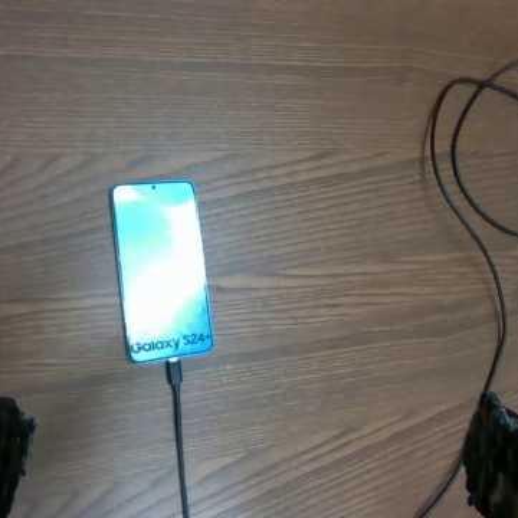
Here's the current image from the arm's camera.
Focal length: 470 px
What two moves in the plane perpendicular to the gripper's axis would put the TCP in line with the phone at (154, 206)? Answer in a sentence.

The gripper should go 9 centimeters to the left and 7 centimeters down.

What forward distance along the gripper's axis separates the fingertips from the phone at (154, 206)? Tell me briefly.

32 centimeters along the approach axis.

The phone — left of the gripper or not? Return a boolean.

true

